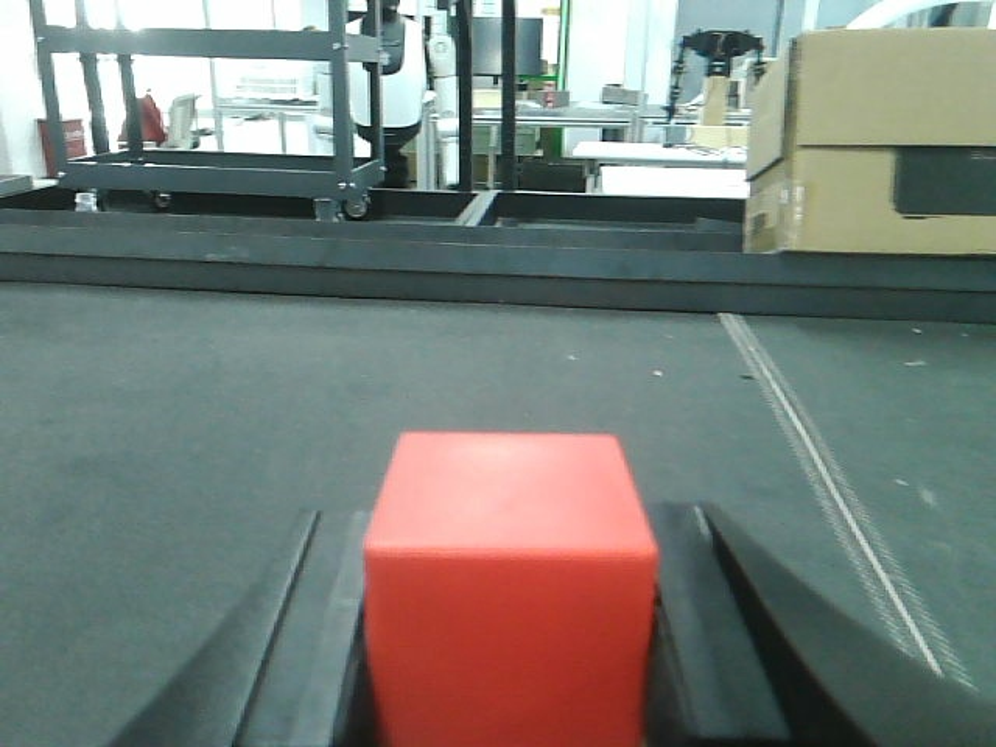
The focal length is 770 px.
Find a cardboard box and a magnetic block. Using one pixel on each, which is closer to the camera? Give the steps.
Cardboard box: at (872, 148), depth ≈ 89.1 cm
Magnetic block: at (509, 598), depth ≈ 8.5 cm
Compare the depths: 8.5 < 89.1
Closer to the camera: magnetic block
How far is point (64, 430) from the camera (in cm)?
66.5
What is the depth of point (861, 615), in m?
0.46
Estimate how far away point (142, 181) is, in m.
1.72
